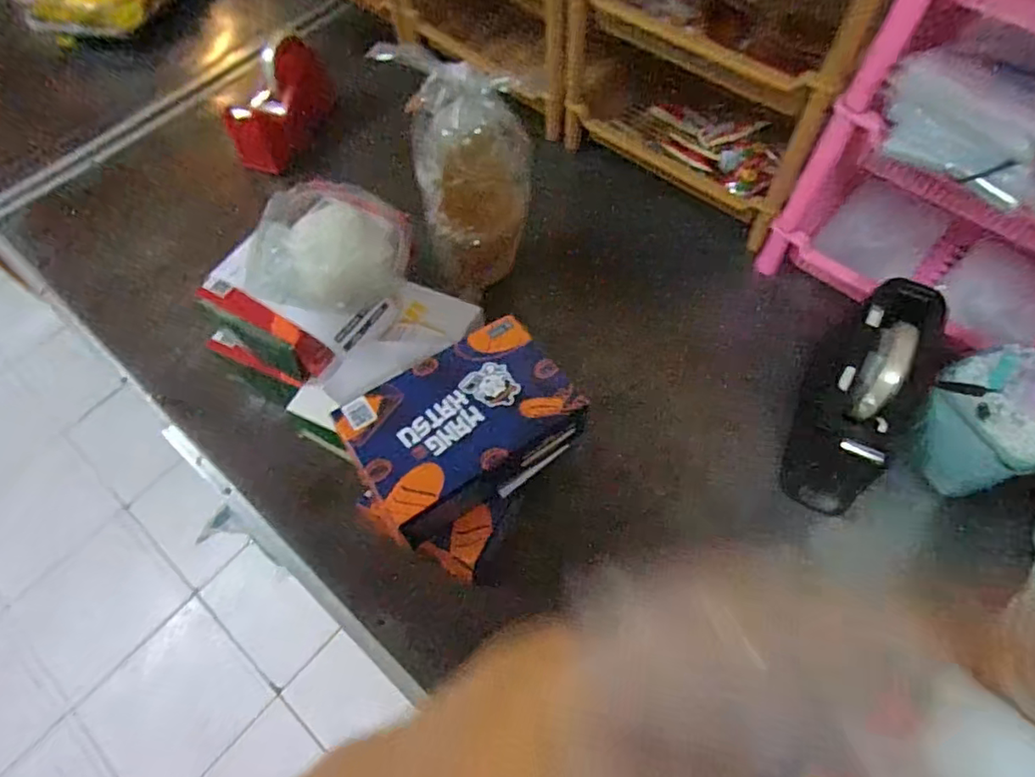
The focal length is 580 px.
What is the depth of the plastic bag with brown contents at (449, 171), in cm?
54.4
